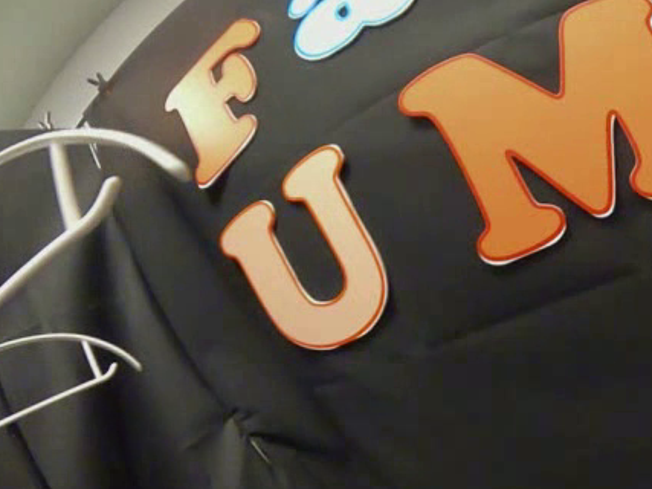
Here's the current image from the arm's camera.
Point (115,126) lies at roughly 1.141 m from the camera.
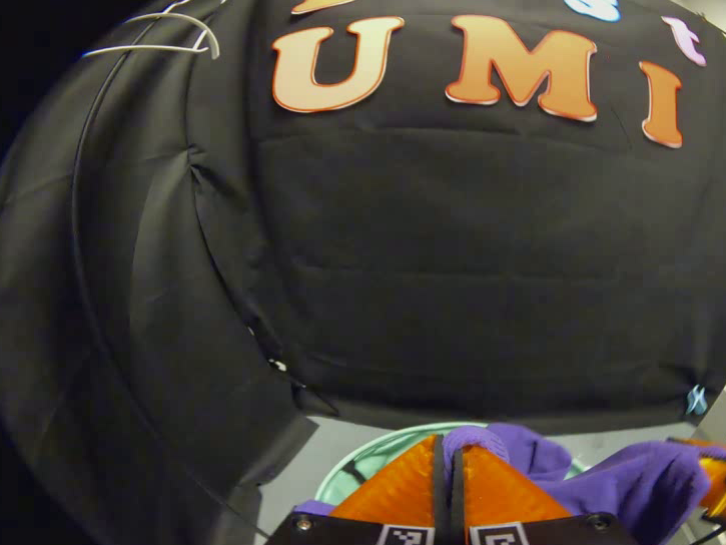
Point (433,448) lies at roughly 0.123 m from the camera.
